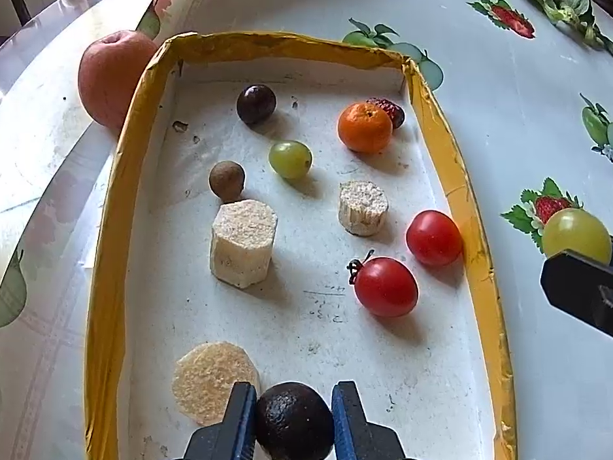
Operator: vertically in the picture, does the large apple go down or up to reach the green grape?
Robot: down
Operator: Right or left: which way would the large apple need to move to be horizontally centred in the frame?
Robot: right
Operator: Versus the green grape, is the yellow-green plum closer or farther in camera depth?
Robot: closer
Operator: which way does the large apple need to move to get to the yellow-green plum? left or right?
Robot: right
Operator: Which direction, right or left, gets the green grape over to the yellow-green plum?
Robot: right
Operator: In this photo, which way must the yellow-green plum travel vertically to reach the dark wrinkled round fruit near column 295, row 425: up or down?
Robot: down
